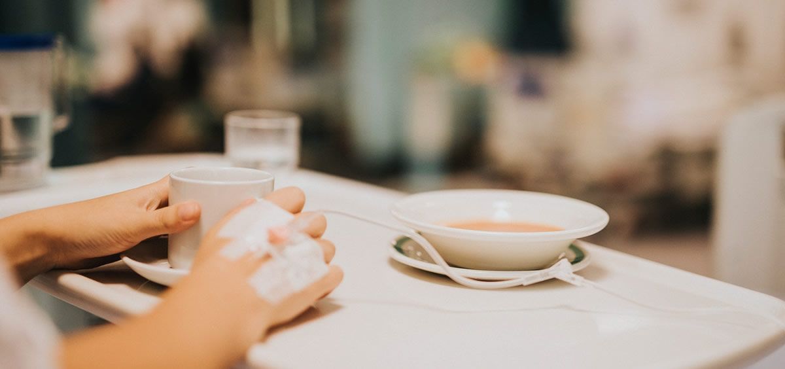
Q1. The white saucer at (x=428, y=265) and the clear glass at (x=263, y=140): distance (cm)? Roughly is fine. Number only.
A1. 44

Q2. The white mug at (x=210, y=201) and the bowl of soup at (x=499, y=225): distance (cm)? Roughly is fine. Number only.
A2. 24

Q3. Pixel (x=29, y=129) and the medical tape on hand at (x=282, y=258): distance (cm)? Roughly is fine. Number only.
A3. 49

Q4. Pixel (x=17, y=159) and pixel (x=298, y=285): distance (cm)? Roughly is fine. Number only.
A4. 50

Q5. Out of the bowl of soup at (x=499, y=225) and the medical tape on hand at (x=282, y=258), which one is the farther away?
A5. bowl of soup

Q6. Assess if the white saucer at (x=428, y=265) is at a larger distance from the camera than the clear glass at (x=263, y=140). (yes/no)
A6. No

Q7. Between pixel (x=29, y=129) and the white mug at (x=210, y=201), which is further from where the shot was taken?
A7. pixel (x=29, y=129)

